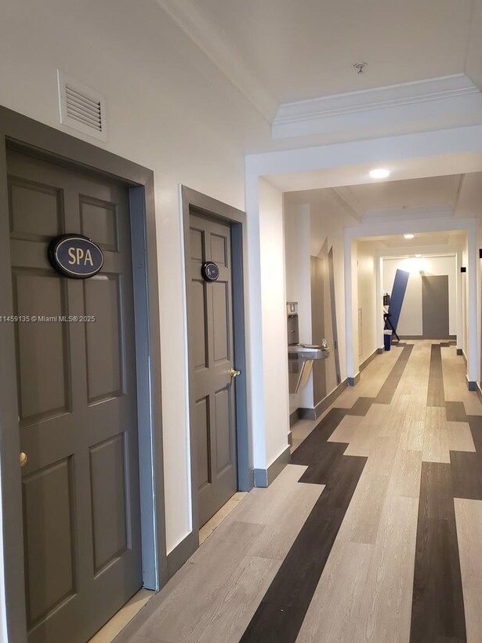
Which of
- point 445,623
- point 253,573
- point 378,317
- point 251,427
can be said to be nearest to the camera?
point 445,623

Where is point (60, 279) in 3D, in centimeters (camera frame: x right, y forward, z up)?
(-74, 202, 17)

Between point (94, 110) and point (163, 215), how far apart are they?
65 centimetres

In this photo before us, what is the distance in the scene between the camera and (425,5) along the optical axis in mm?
2195

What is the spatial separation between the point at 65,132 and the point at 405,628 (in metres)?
2.53

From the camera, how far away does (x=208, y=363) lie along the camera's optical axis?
3.30 m

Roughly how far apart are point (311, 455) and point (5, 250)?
11.7ft

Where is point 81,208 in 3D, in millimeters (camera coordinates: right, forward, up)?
(-691, 2145, 488)

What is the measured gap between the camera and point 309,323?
575cm

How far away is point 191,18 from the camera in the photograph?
216 cm

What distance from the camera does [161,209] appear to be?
8.54 feet

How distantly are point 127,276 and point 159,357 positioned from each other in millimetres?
441

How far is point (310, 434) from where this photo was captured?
17.2 ft

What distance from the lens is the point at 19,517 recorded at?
5.54 ft

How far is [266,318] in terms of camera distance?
393 cm

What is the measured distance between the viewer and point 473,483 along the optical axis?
12.4 feet

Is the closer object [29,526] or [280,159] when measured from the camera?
[29,526]

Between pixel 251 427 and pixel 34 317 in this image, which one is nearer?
pixel 34 317

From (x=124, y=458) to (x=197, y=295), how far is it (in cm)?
115

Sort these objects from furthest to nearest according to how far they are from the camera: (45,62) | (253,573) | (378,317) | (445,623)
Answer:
(378,317) → (253,573) → (445,623) → (45,62)

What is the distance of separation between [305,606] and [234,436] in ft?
4.92

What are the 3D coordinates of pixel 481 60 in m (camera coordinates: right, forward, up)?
(1.28, 2.62, 1.39)

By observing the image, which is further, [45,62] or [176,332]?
[176,332]
